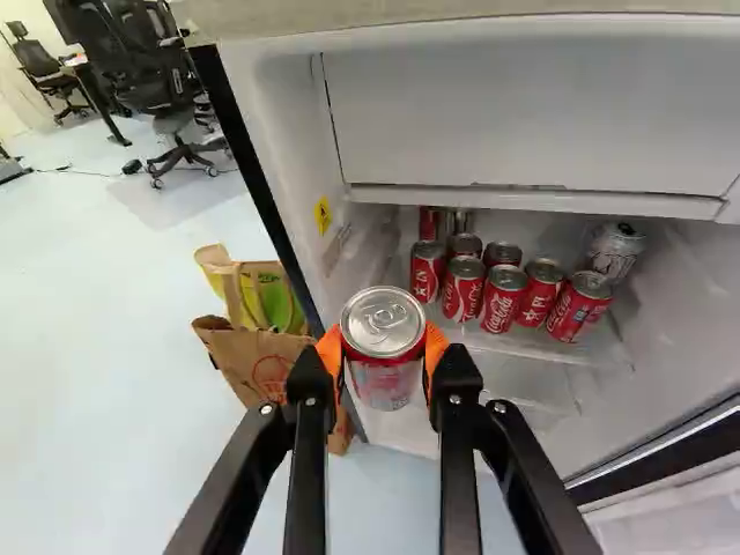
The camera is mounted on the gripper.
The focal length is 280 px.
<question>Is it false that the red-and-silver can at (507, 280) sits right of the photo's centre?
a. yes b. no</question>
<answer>b</answer>
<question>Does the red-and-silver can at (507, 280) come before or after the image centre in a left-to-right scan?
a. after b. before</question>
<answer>a</answer>
